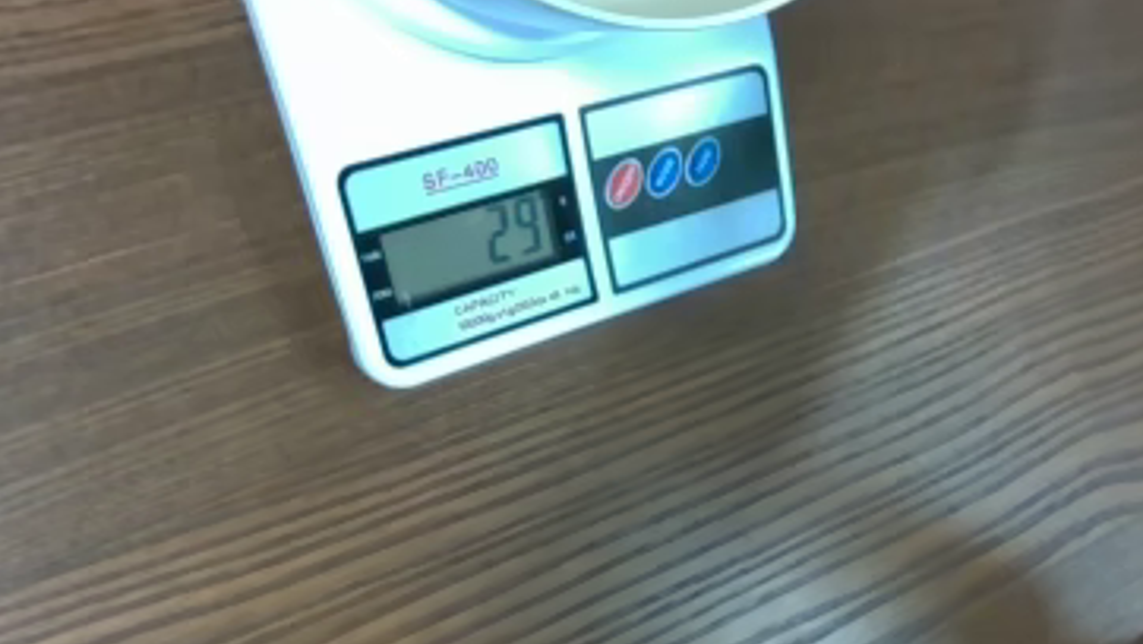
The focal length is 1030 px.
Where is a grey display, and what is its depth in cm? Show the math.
Location: (449, 254)
Edges: (391, 271), (551, 223)
Size in pixels = sqrt((551 - 391)^2 + (271 - 223)^2) = 167 px
Real size ≈ 4.9 cm
Depth = focal length * real size / size in pixels = 1030 * 4.9 / 167 = 30.2 cm
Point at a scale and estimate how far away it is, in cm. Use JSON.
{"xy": [547, 172], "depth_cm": 29.0}
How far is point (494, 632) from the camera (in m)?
0.322
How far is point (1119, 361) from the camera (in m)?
0.442
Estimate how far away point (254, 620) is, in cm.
28.8
